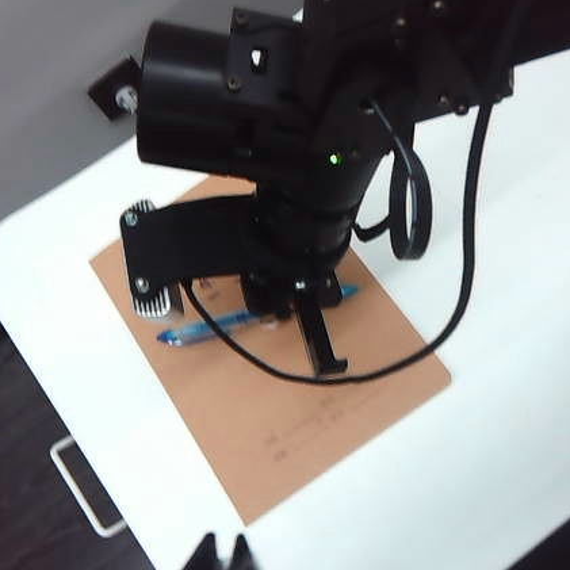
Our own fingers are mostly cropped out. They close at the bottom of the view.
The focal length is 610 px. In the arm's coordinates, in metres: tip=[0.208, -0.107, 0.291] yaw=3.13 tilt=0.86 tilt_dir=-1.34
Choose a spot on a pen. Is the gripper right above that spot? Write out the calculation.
Pen: pixel (191, 333)
Going straight down, the gripper lands at: (402, 527)
Gap right in the image ≈ -0.152 m
Gap up in the image ≈ 0.136 m
Image right, in the arm's axes = (cos(yaw), sin(yaw)) = (cos(3.13), sin(3.13)) = (-1.000, 0.012)
Image up, in the arm's axes = (-sin(yaw), cos(yaw)) = (-0.012, -1.000)
Move = gap right · image right + gap up · image up = -0.152 · (-1.000, 0.012) + 0.136 · (-0.012, -1.000) = (0.150, -0.138) m
Goal = tip + move = (0.208, -0.107) + (0.150, -0.138) = (0.358, -0.245) m
Length of the move = √(0.150² + (-0.138)²) = 0.204 m
Lined up (within 0.02 m)? 0.204 ≥ 0.02, so no
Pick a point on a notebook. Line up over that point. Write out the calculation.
Notebook: pixel (298, 406)
Going straight down, the gripper lands at: (402, 527)
Gap right in the image ≈ -0.071 m
Gap up in the image ≈ 0.081 m
Image right, in the arm's axes = (cos(yaw), sin(yaw)) = (cos(3.13), sin(3.13)) = (-1.000, 0.012)
Image up, in the arm's axes = (-sin(yaw), cos(yaw)) = (-0.012, -1.000)
Move = gap right · image right + gap up · image up = -0.071 · (-1.000, 0.012) + 0.081 · (-0.012, -1.000) = (0.070, -0.082) m
Goal = tip + move = (0.208, -0.107) + (0.070, -0.082) = (0.278, -0.189) m
Length of the move = √(0.070² + (-0.082)²) = 0.108 m
Already lined up (within 0.02 m)? 0.108 ≥ 0.02, so no
